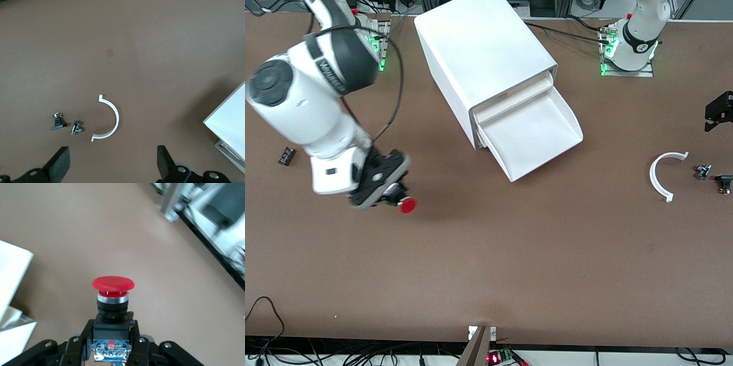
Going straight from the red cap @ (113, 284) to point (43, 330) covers 459 mm.
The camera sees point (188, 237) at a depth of 504 mm.
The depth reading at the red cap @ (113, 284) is 134 mm.
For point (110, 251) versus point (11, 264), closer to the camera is point (11, 264).
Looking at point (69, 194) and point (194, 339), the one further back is point (69, 194).
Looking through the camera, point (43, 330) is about 478 mm away.
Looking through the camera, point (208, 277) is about 484 mm away.
